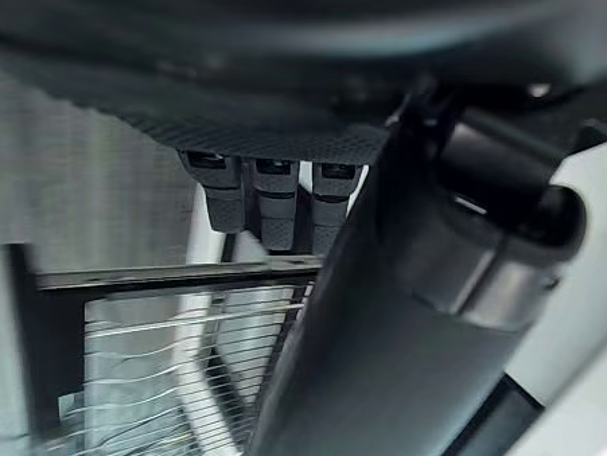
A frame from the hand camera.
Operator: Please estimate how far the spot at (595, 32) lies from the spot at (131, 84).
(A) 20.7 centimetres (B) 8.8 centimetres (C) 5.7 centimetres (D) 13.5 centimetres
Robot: C
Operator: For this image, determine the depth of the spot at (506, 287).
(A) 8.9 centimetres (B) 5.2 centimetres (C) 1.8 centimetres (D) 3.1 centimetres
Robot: B
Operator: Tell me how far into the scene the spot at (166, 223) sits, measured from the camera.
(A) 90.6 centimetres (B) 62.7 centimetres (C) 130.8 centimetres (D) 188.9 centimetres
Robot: A
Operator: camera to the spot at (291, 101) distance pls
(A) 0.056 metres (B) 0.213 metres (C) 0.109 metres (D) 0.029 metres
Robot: A
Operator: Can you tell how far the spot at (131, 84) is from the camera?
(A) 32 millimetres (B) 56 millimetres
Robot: B
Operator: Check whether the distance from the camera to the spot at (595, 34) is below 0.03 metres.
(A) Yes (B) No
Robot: B
